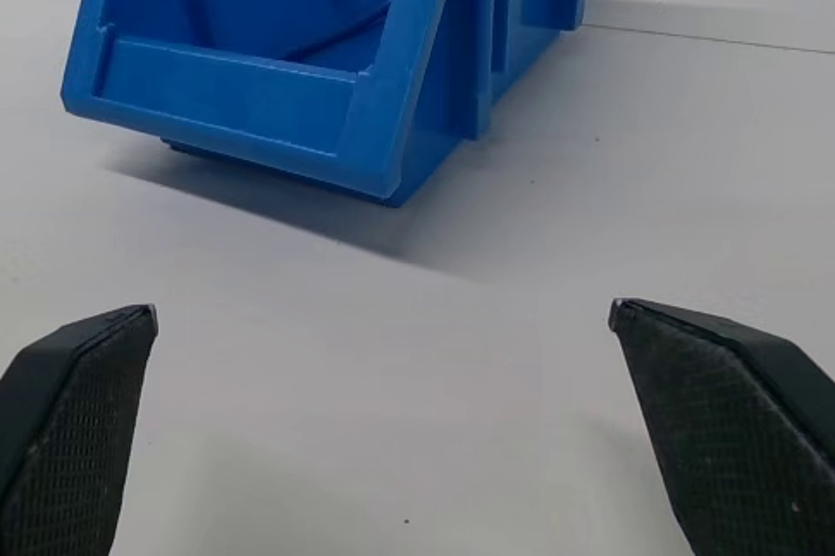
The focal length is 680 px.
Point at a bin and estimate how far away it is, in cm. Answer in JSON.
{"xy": [343, 12], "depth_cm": 29.9}
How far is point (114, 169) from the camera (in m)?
0.244
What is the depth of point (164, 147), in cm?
25.1
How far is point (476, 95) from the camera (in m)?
0.188
